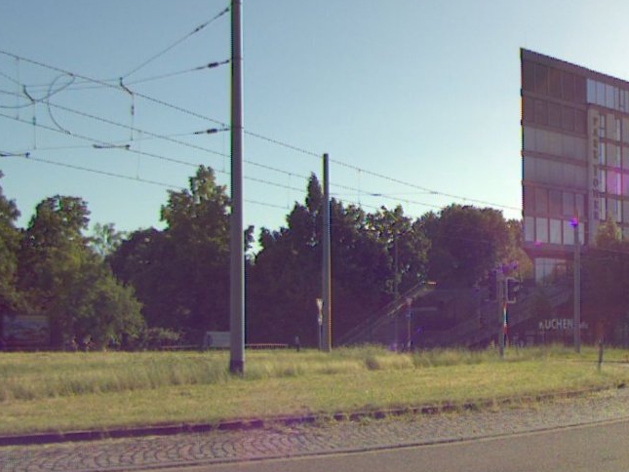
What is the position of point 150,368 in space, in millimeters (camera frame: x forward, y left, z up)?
(20273, 3310, -2630)

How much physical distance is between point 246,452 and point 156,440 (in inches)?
48.9

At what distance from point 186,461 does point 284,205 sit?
60.2m

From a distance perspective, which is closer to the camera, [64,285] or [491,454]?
[491,454]

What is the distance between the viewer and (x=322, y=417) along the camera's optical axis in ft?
40.0

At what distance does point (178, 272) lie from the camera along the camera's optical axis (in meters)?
68.1

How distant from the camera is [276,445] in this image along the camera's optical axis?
1034cm

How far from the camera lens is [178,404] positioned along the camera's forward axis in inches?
487

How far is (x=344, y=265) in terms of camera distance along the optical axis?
7081 cm

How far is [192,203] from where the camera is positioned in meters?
71.1

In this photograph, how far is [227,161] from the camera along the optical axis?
22947mm

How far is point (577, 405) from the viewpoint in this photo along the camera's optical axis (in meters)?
14.1

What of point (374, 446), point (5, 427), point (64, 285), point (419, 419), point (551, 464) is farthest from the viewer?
point (64, 285)

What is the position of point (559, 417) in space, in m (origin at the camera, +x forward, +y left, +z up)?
(12.83, -3.38, -2.41)

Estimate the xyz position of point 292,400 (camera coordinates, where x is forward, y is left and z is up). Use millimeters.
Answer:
(13040, 284, -2136)

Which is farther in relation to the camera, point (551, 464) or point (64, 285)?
point (64, 285)

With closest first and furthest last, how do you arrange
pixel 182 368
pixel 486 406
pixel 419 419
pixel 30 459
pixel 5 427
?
pixel 30 459
pixel 5 427
pixel 419 419
pixel 486 406
pixel 182 368

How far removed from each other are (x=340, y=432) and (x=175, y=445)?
1.99 m

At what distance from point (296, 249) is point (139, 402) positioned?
56.6 meters

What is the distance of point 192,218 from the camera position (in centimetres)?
7088

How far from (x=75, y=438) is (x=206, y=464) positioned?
206 cm

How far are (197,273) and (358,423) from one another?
5681 centimetres

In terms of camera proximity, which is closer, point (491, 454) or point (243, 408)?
point (491, 454)
